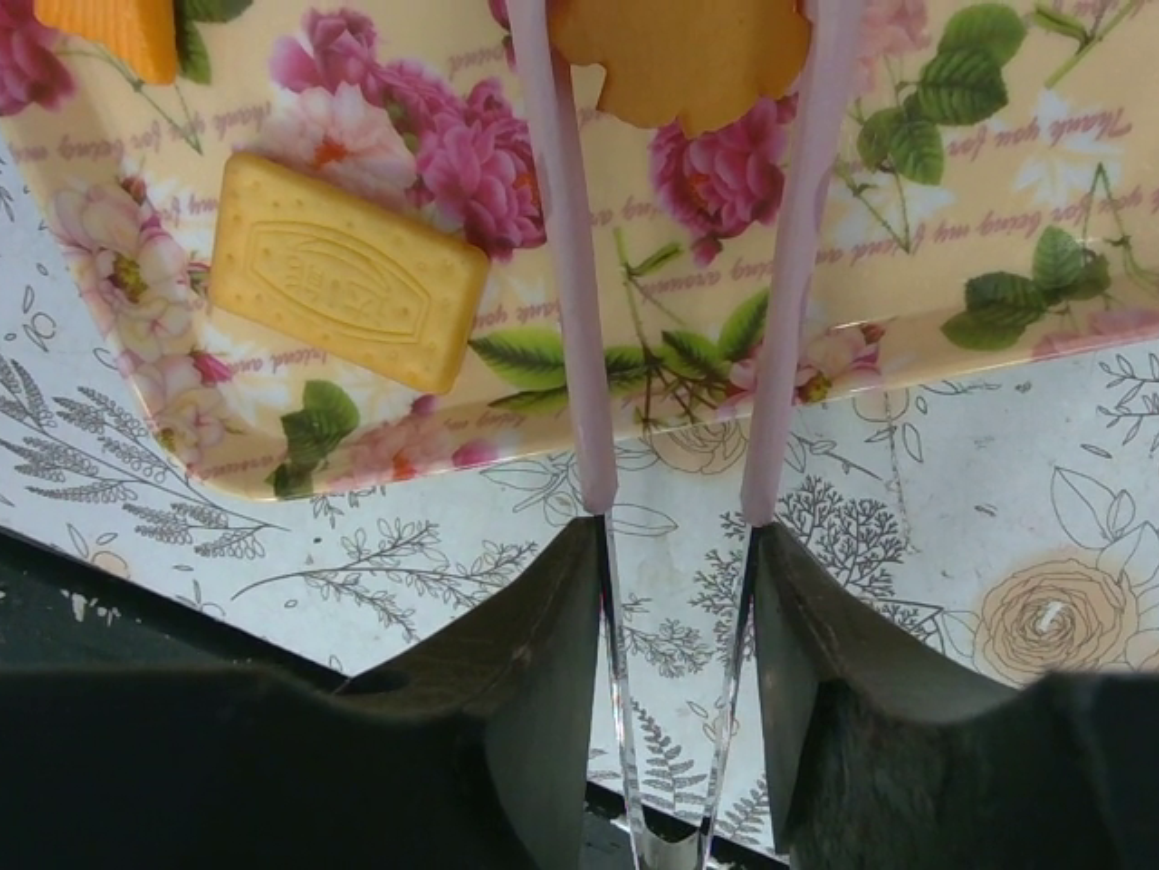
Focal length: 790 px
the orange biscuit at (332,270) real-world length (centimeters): 5.6
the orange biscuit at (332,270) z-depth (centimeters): 16.5
